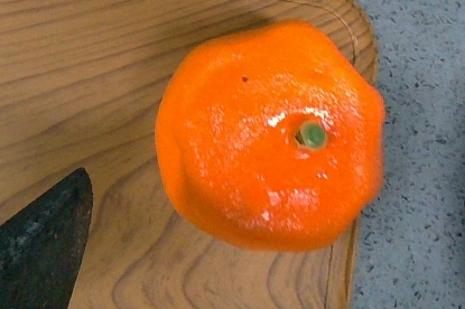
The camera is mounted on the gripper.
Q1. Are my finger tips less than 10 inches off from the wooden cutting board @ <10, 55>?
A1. yes

